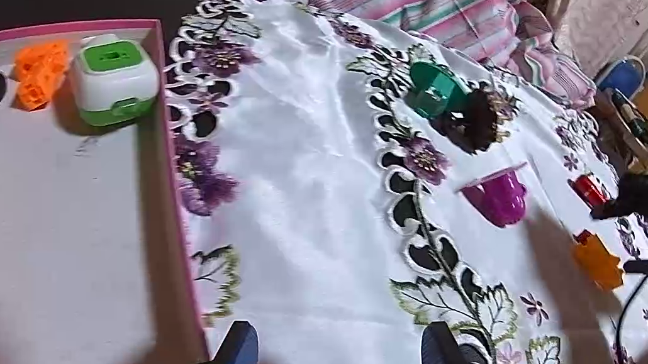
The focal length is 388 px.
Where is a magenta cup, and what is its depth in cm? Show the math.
Pixel: (501, 195)
Opposite edges: (487, 176), (508, 226)
Apparent size = √((508 − 487)² + (226 − 176)²) = 54 px
Physical size ≈ 4.4 cm
Depth = focal length × physical size / apparent size = 388 × 4.4 / 54 = 31.6 cm
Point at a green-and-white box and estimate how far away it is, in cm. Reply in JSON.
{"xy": [114, 87], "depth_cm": 17.2}
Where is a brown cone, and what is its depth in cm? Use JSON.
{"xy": [479, 118], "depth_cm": 34.7}
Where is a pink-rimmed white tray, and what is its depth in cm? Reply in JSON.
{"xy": [160, 84], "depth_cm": 20.0}
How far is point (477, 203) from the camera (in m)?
0.303
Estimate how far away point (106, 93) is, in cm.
17.1
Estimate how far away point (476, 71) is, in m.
0.509
